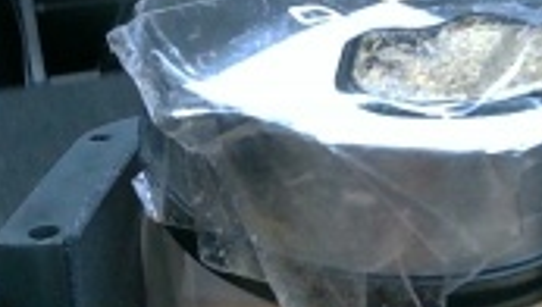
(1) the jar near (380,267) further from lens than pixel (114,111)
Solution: no
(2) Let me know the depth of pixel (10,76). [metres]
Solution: 1.975 m
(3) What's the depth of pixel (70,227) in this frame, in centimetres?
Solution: 7.1 cm
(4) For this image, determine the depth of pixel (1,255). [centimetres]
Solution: 7.0 cm
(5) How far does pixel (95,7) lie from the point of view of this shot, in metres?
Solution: 1.903 m
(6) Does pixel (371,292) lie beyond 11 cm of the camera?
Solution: no
